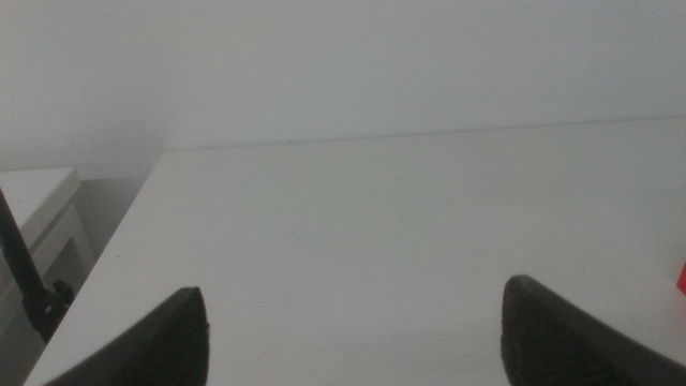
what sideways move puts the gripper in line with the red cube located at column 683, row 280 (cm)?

25.5 centimetres right

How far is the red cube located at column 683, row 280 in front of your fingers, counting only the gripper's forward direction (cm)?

22.0 centimetres

